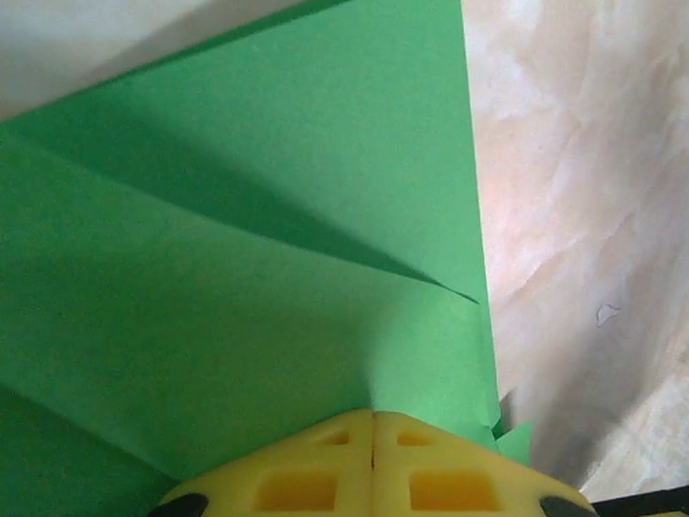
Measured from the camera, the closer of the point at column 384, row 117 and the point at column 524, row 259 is the point at column 384, row 117.
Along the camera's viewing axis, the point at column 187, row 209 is 6.3 cm out.
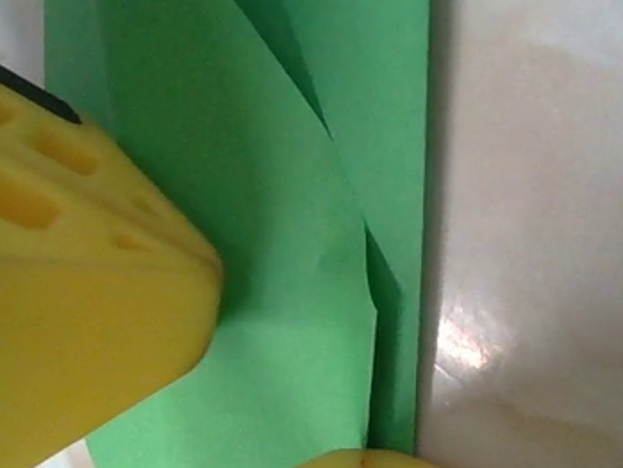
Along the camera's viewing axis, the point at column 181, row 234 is 9.8 cm out.
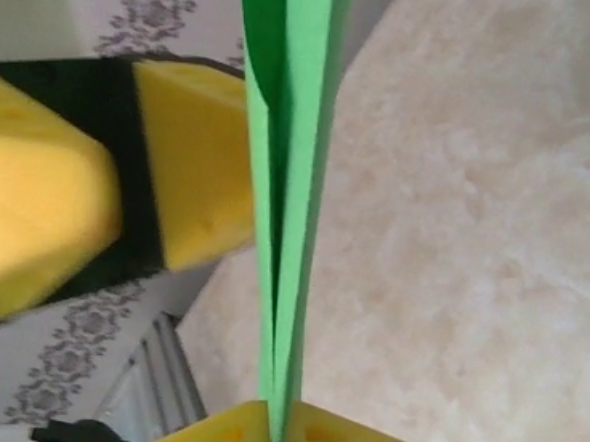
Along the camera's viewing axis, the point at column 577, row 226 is 36.6 cm out.
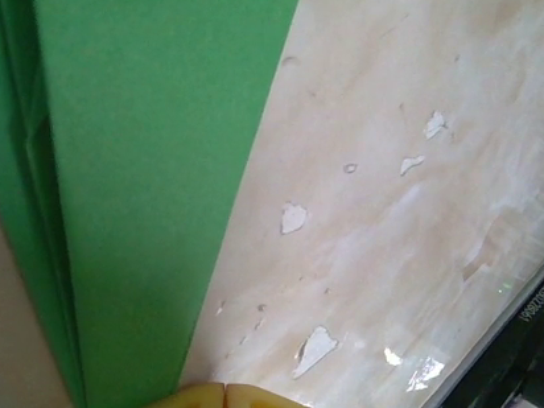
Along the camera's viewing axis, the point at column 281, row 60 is 7.3 cm out.
